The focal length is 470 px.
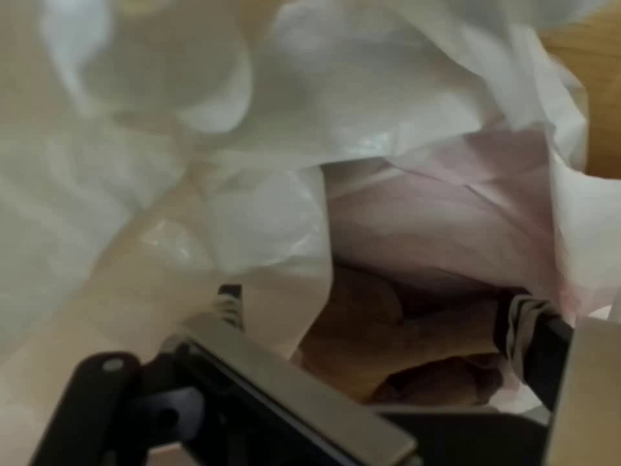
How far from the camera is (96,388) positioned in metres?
0.093

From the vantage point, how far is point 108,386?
0.305ft

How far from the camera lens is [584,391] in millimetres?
91

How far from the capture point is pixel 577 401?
8.8 cm

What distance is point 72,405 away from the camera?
0.289 ft

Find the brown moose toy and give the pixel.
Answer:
(360,352)

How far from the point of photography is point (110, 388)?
3.66 inches

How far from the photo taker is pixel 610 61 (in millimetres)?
181

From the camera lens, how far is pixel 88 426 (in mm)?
83
